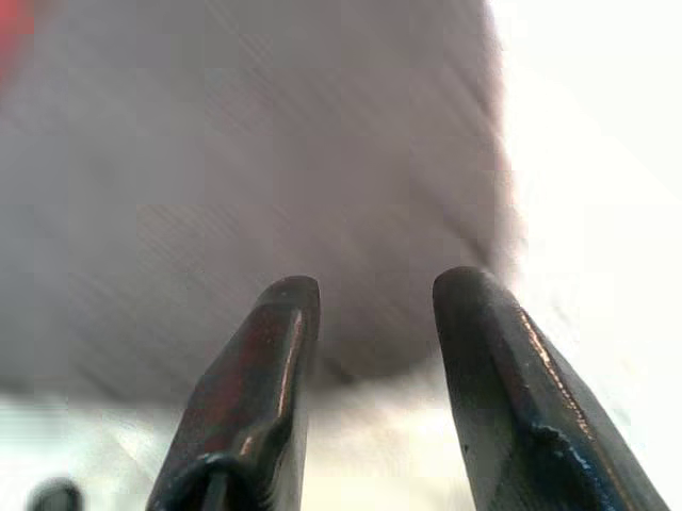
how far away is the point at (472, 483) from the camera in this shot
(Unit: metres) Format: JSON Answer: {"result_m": 0.076}
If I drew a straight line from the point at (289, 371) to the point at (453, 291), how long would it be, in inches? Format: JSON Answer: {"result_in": 1.6}
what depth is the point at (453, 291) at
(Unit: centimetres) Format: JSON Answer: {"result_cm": 8.7}
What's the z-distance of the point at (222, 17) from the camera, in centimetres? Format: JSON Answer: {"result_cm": 16.2}
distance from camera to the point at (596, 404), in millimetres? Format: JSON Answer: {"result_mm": 61}
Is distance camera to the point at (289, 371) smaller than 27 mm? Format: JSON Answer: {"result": false}
